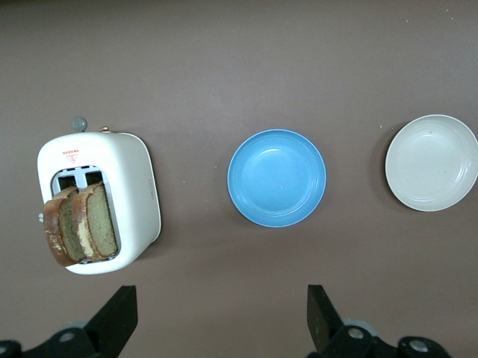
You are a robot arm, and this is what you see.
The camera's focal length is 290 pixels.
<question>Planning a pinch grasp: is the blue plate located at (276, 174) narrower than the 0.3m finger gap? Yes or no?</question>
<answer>yes</answer>
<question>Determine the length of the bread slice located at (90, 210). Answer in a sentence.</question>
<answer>End to end, the bread slice located at (90, 210) spans about 0.104m.</answer>
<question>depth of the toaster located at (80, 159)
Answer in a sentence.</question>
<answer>The distance between the camera and the toaster located at (80, 159) comes out to 0.432m.</answer>
